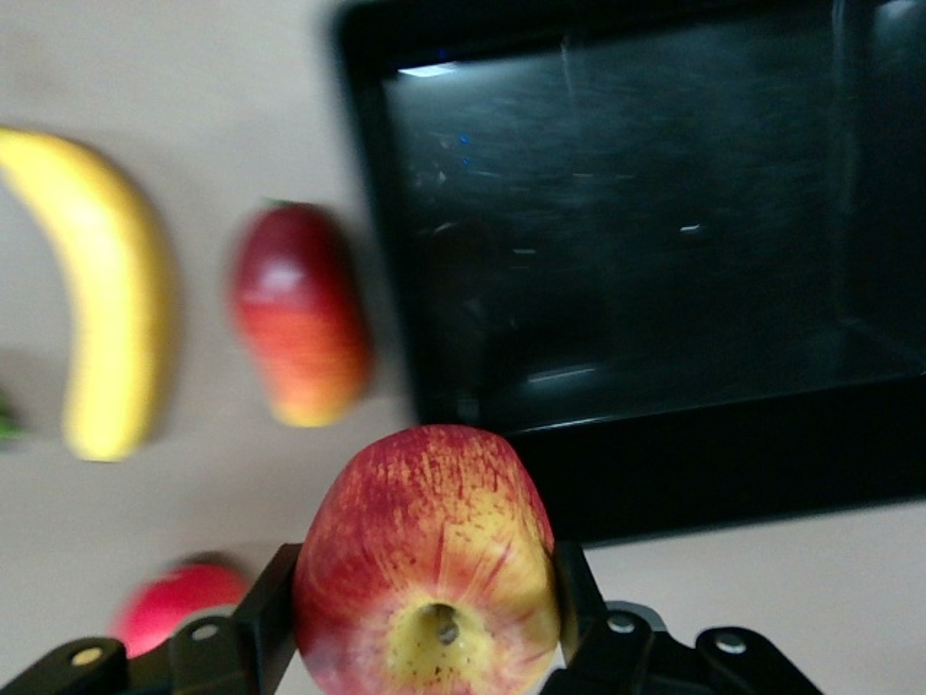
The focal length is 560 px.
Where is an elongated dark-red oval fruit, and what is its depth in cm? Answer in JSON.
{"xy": [298, 310], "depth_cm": 26.5}
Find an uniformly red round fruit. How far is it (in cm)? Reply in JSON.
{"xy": [177, 601], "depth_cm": 34.5}
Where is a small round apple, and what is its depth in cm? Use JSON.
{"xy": [427, 574], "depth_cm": 13.0}
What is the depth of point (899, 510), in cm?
38.1
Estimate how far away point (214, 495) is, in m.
0.372
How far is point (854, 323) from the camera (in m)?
0.328
